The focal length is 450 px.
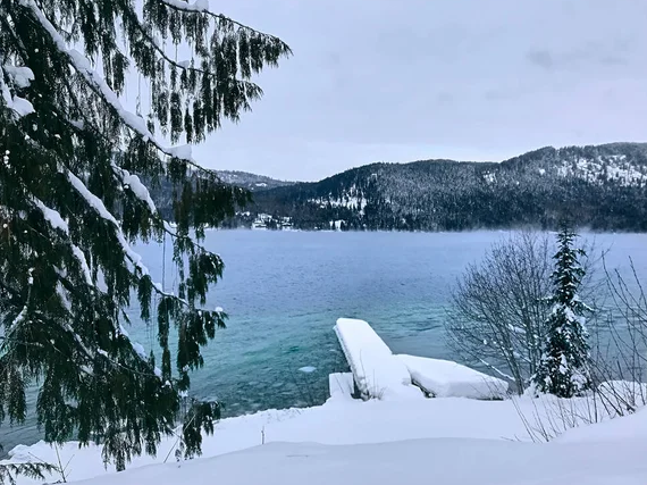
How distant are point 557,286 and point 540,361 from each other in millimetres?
2013

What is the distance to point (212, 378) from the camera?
48.9ft

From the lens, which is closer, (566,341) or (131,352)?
(131,352)

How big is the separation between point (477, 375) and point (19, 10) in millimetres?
13576

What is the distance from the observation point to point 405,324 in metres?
22.4

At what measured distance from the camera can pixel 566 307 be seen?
1118 centimetres

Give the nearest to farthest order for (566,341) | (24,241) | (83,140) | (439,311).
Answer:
(24,241), (83,140), (566,341), (439,311)

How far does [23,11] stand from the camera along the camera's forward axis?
3.52 m

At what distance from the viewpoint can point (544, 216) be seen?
21.4 m

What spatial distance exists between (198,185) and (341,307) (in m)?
23.3

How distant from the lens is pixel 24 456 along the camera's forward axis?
29.2 feet

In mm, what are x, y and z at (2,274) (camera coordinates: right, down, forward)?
(-2707, 270, 3803)

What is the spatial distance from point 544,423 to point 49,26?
371 inches

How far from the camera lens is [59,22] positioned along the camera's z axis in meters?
3.98

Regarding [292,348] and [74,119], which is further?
[292,348]

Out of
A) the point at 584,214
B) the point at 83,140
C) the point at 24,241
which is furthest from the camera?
the point at 584,214

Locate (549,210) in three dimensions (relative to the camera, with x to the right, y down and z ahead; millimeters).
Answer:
(9447, -1319, 18957)

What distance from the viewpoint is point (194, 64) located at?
13.2ft

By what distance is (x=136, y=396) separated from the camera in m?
3.91

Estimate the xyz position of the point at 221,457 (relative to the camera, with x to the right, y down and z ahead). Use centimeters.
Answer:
(-76, 160, 335)

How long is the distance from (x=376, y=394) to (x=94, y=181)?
10958 millimetres

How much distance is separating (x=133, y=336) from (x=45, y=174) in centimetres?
1587

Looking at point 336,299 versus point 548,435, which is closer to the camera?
point 548,435
